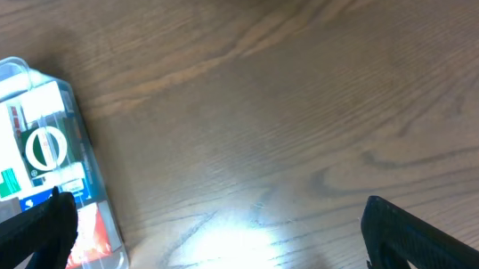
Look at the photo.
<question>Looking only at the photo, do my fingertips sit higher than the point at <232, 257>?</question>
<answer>yes</answer>
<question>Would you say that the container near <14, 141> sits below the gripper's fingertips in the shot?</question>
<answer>no</answer>
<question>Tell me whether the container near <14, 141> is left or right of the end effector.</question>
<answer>left</answer>
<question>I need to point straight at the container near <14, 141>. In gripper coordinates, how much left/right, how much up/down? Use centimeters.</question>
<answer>27.0 left and 12.0 down</answer>
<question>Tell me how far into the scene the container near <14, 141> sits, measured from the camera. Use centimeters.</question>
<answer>37.6</answer>
